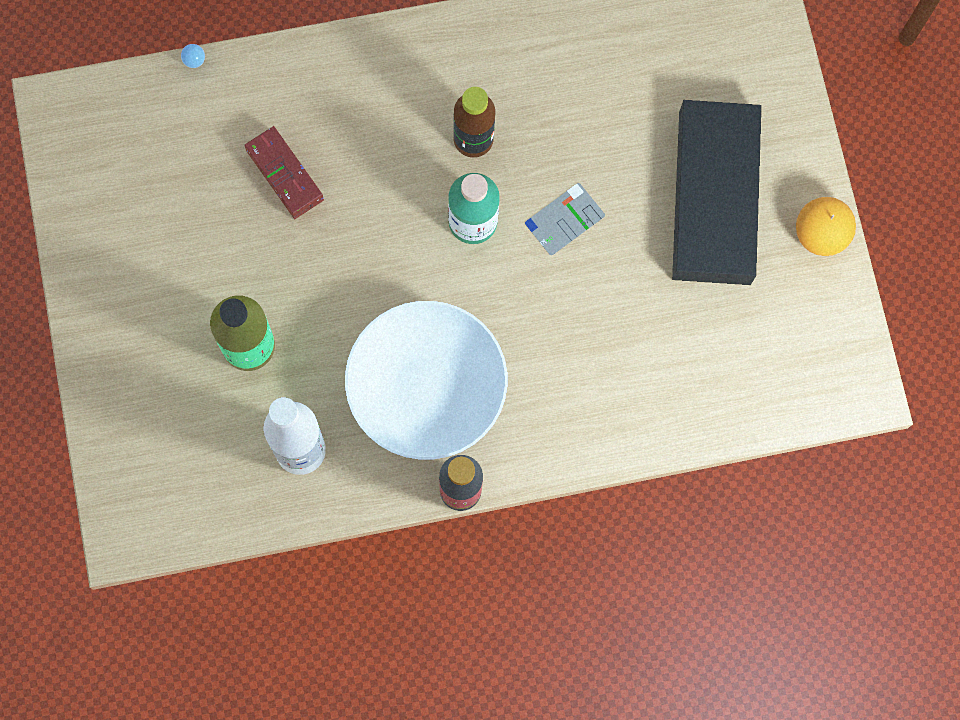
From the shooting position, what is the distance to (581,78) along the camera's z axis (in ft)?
7.432

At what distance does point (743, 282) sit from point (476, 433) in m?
0.377

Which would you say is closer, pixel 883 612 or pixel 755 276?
pixel 755 276

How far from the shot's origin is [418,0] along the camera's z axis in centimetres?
312.5

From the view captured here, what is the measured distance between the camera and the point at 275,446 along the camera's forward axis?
2.007m

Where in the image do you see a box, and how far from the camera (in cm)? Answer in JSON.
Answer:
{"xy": [717, 192], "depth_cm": 218.9}

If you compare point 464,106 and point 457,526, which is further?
point 457,526

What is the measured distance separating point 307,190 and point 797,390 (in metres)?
0.638

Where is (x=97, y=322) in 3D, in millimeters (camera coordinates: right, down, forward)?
(-460, -45, 2184)

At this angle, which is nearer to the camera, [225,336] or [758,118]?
[225,336]

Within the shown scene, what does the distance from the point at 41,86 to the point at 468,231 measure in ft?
1.864

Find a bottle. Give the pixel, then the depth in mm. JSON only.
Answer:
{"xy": [242, 333], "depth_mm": 2047}

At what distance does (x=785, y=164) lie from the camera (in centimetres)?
224.4

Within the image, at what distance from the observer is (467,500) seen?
6.783ft

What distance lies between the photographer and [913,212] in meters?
3.054

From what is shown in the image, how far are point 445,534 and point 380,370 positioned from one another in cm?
80.1

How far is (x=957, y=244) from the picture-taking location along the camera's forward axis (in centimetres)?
304.2

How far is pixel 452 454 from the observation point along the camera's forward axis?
209.6 cm

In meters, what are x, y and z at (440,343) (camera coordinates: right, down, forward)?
(-0.047, -0.020, 2.176)
